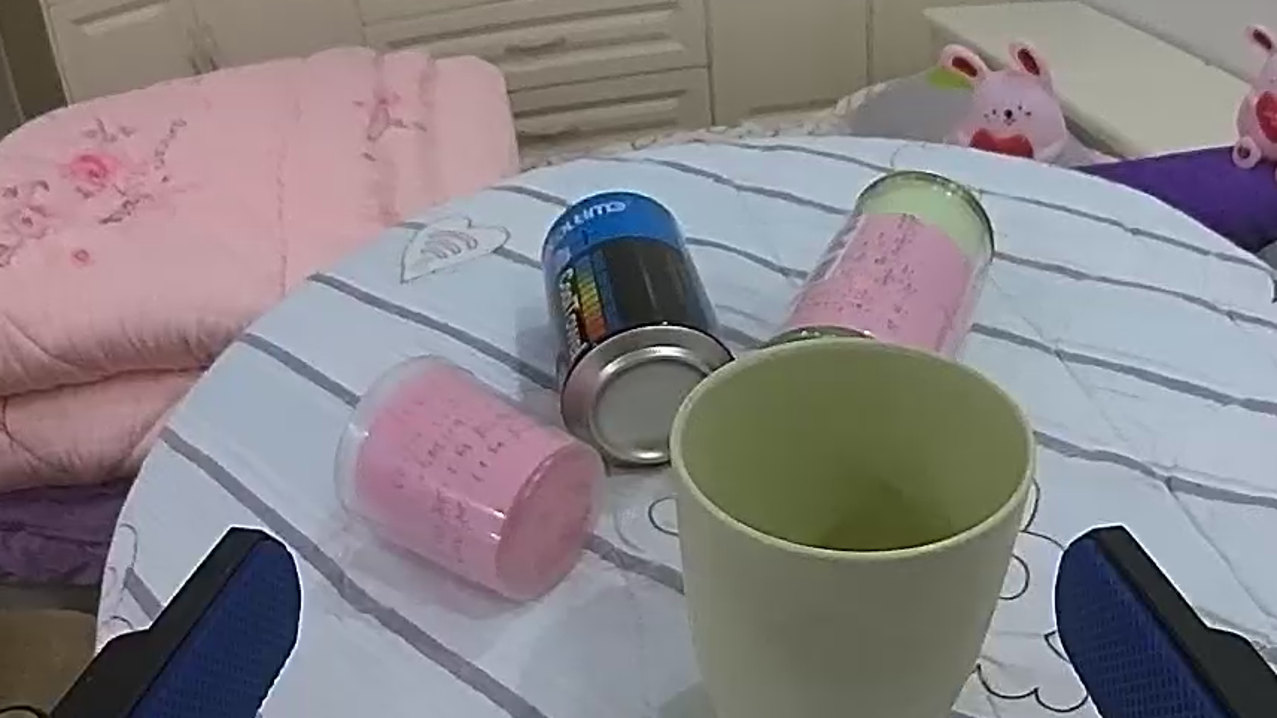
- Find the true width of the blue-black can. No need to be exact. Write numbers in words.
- Six centimetres.
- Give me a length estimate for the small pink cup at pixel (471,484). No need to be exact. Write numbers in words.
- Nine centimetres.
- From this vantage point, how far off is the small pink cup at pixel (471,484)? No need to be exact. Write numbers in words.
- Twenty-seven centimetres.
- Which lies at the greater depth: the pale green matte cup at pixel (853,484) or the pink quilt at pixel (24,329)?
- The pink quilt.
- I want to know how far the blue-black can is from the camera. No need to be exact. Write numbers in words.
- Thirty-three centimetres.
